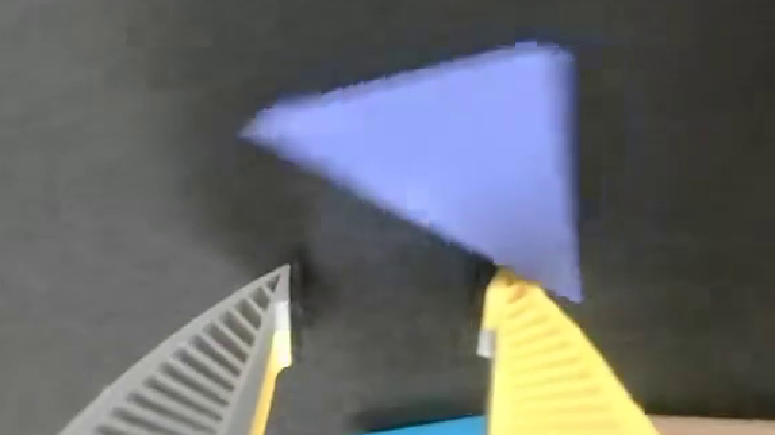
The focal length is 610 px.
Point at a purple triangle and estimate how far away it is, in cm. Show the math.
Pixel: (464, 153)
Opposite edges: (409, 219), (493, 50)
Size in the image = √((493 - 409)² + (219 - 50)²) = 189 px
Real size ≈ 3.0 cm
Distance from the camera = focal length · real size / size in the image = 610 · 3.0 / 189 = 9.7 cm
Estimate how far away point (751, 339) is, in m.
0.12
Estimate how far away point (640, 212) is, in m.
0.10
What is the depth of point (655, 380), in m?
0.12
